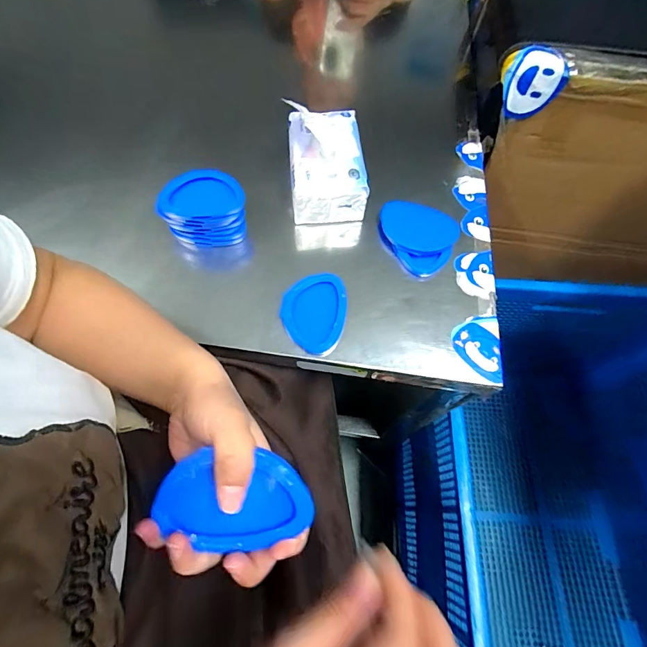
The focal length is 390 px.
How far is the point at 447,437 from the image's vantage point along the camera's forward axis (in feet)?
2.492

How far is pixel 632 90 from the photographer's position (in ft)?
1.645

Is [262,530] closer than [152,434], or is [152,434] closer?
[262,530]

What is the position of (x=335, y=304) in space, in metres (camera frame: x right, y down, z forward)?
(0.013, -0.023, 0.448)

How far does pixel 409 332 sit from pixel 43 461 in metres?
0.350

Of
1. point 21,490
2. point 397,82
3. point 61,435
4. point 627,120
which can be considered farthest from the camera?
point 397,82

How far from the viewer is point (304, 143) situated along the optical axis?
1.553 feet

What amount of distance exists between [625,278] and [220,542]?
2.913 feet

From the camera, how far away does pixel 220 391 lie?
262 mm

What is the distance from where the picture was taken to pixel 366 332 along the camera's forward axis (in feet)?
1.445

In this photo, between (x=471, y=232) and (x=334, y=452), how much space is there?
1.111ft

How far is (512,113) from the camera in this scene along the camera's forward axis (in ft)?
1.789

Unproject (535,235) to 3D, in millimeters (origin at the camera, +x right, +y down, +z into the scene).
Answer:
(393, -166, 742)

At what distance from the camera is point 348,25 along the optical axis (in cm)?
77.4

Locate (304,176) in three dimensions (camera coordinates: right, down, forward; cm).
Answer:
(-2.4, -17.7, 45.4)

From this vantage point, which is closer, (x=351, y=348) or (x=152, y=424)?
(x=152, y=424)

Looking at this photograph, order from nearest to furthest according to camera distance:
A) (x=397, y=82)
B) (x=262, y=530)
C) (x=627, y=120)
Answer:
(x=262, y=530)
(x=627, y=120)
(x=397, y=82)

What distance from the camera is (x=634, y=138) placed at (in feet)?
1.831

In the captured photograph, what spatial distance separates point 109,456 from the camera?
0.230 m

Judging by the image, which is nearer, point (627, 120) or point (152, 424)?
point (152, 424)

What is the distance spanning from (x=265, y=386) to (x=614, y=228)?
667 mm

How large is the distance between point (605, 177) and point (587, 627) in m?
0.938

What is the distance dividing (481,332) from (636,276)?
1.840 feet
